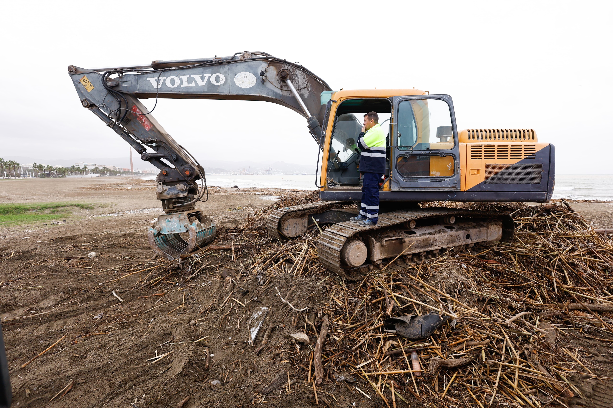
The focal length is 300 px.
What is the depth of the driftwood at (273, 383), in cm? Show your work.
Edge pixels: (287, 370), (263, 394)
Physical size ~ 27.9 cm
Size in the image = sqrt((287 - 263)**2 + (394 - 370)**2) = 34 px
Depth = focal length * physical size / size in the image = 300 * 27.9 / 34 = 246.2 cm
